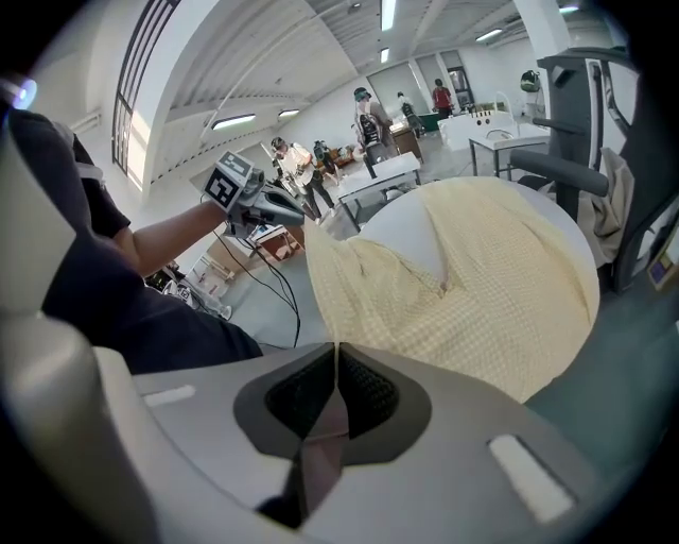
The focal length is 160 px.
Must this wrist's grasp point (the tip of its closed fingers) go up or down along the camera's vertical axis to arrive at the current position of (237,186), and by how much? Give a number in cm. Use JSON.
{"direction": "up", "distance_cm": 17.4}

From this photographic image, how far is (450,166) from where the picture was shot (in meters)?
2.179

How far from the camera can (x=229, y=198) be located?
0.222 metres

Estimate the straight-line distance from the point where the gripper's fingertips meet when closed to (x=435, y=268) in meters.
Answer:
0.224

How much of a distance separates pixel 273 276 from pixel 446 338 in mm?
2179

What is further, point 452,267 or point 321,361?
point 452,267

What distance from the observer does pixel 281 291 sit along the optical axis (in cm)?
173.7

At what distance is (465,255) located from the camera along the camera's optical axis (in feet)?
0.737

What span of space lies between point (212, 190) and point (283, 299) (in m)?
1.529

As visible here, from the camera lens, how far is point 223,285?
9.217 ft

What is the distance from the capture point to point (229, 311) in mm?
2084

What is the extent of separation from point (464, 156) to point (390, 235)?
3.432m

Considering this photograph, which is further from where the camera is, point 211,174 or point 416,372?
point 211,174

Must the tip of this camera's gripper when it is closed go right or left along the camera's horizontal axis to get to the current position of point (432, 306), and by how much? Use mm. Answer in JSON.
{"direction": "right", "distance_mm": 141}

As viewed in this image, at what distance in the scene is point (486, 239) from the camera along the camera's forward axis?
21.5 centimetres

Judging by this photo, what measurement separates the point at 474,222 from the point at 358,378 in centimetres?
33.0

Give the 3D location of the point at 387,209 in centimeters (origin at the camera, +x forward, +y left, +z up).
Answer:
(42.8, -13.6, 15.3)

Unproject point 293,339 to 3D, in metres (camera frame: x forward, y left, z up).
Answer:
(1.199, 0.371, -0.606)

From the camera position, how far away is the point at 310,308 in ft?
4.376

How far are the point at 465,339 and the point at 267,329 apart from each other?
1.618m

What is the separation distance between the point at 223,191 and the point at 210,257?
383.3 cm

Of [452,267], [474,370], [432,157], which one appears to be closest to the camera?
[474,370]

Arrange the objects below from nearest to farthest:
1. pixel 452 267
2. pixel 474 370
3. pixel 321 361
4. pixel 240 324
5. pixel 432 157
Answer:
pixel 321 361 → pixel 474 370 → pixel 452 267 → pixel 240 324 → pixel 432 157

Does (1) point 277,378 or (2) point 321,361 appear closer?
(1) point 277,378

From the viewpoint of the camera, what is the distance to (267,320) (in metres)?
1.523

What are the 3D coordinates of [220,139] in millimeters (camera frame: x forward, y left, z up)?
(2976, 3129, 3273)

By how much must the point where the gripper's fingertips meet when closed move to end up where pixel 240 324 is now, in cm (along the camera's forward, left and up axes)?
(163.6, 122.4, -69.5)
